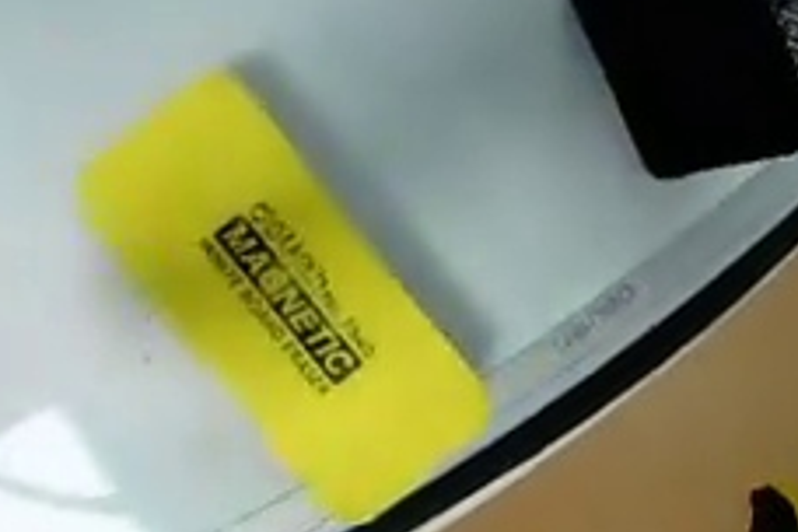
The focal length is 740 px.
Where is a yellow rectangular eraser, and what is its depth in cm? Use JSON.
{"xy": [204, 197], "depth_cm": 17.1}
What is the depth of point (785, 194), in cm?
21.9
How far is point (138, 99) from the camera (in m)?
0.198
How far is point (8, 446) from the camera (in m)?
0.183
